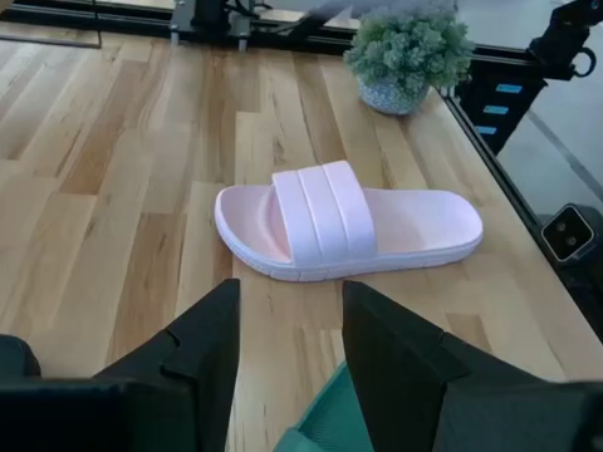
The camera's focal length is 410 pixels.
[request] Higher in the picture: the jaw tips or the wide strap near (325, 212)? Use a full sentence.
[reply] In the picture, the wide strap near (325, 212) appears higher than the jaw tips.
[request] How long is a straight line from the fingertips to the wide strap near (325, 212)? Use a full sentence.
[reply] The gap from the gripper tips to the wide strap near (325, 212) is around 23.2 cm.
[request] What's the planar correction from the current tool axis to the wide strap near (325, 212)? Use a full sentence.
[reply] The in-plane displacement from the gripper axis to the wide strap near (325, 212) amounts to 4.3 cm to the right and 4.6 cm down.
